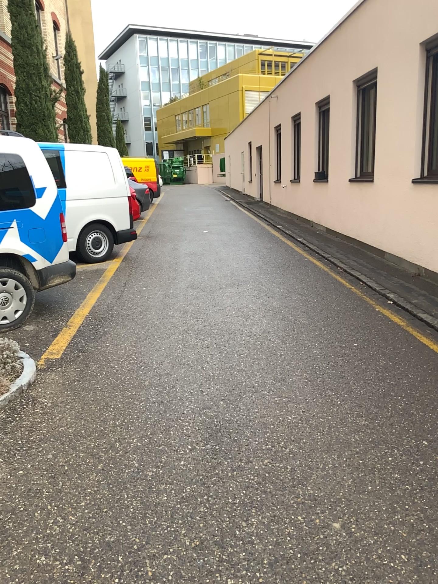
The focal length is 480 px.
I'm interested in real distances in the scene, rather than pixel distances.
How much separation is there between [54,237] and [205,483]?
11.1 feet

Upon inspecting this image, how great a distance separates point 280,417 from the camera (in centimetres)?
301

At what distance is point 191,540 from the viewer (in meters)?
2.04

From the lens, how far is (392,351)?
4.06 metres

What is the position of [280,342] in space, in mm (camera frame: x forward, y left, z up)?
(4285, -554, -501)

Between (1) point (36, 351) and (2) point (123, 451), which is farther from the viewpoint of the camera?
(1) point (36, 351)

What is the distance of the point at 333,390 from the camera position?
3369 mm

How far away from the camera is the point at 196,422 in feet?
9.76

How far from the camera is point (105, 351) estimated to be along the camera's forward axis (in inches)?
161

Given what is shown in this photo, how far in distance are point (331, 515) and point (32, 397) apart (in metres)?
2.11

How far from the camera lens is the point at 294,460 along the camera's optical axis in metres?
2.57

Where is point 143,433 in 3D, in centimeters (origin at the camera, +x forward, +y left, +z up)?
(285, 44, -87)

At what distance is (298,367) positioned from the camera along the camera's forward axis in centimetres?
376

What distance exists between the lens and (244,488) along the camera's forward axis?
236 centimetres

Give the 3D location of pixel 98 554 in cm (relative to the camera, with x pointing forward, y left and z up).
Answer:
(197, 49, -109)

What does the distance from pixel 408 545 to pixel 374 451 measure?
2.16 feet

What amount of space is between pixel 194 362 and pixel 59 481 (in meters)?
1.57

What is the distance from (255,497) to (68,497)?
0.89 metres

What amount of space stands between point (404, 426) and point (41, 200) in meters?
3.92
